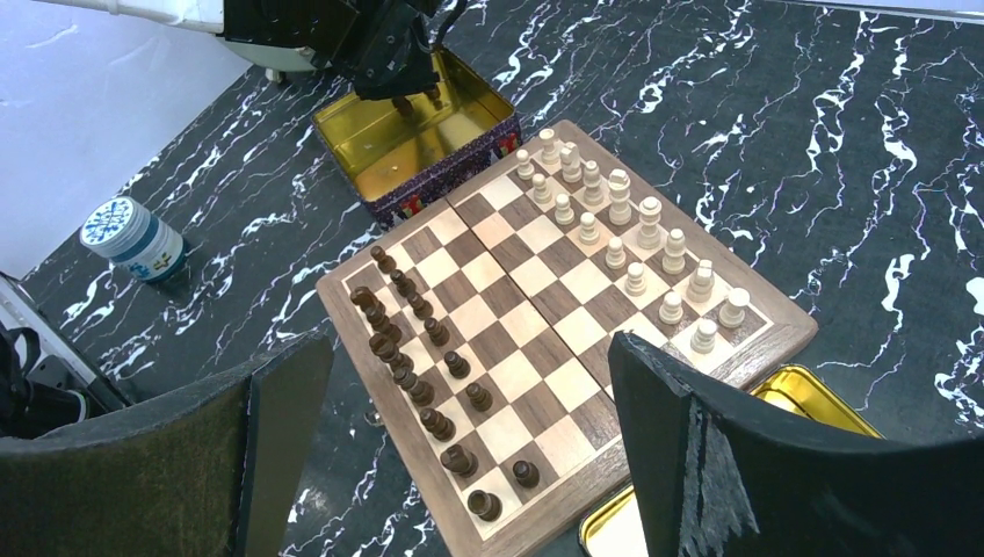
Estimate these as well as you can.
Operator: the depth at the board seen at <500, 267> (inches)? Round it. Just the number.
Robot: 16
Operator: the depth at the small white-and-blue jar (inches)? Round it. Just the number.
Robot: 20
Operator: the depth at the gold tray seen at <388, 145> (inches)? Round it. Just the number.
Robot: 22
